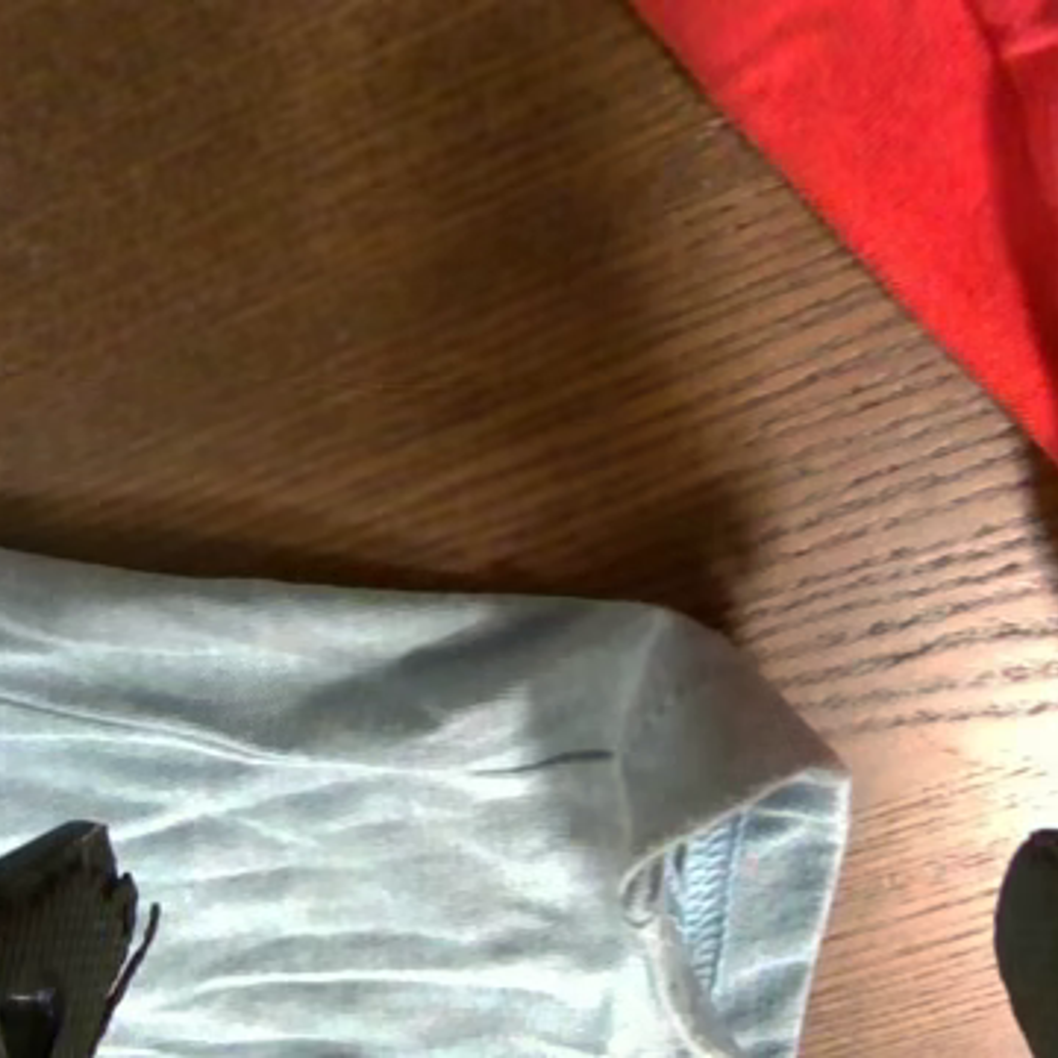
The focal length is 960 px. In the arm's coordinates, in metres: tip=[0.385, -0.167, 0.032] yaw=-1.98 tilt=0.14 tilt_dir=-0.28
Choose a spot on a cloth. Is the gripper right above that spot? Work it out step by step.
Cloth: at (468, 806)
Going straight down, the gripper lands at: (567, 697)
Error right in the image ≈ -0.015 m
Error up in the image ≈ -0.018 m
Image right, in the arm's axes = (cos(yaw), sin(yaw)) = (cos(-1.98), sin(-1.98)) = (-0.398, -0.917)
Image up, in the arm's axes = (-sin(yaw), cos(yaw)) = (0.917, -0.398)
Move = error right · image right + error up · image up = -0.015 · (-0.398, -0.917) + (-0.018) · (0.917, -0.398) = (-0.011, 0.021) m
Target = tip + move = (0.385, -0.167) + (-0.011, 0.021) = (0.374, -0.146) m
Distance to move = √((-0.011)² + 0.021²) = 0.024 m
Lined up (within 0.02 m)? 0.024 ≥ 0.02, so no
